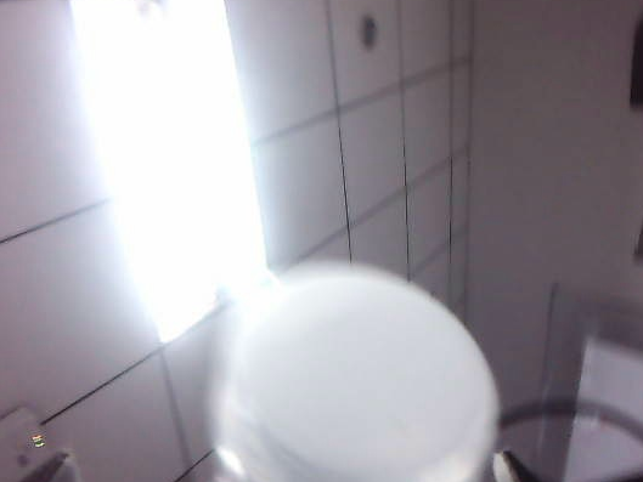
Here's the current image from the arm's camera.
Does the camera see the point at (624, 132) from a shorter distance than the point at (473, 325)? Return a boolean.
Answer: true
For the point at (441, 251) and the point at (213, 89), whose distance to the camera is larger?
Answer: the point at (441, 251)
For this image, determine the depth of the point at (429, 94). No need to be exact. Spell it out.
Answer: three hundred twenty-five centimetres
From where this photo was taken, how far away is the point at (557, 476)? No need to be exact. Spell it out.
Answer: three hundred seventy-eight centimetres
